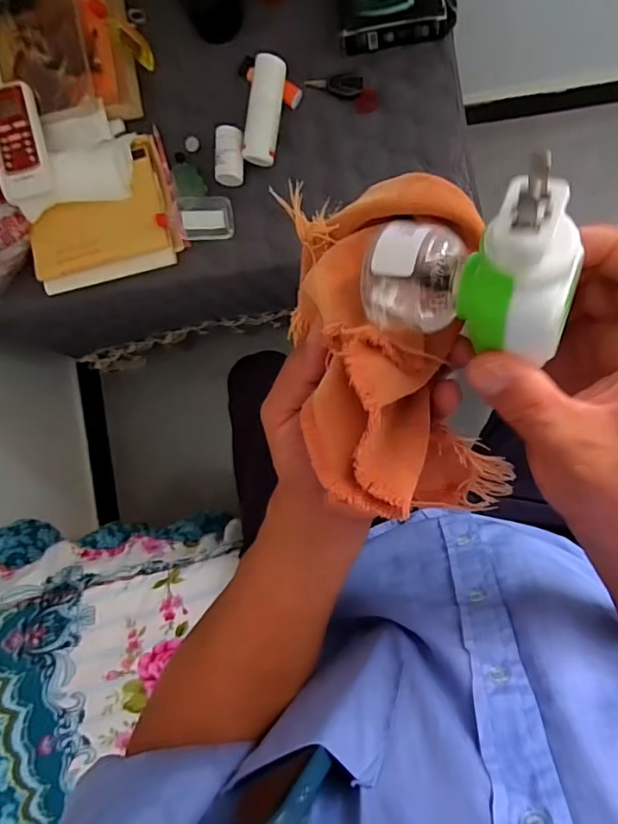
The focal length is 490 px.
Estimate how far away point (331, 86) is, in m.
0.602
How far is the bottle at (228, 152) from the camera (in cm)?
61.1
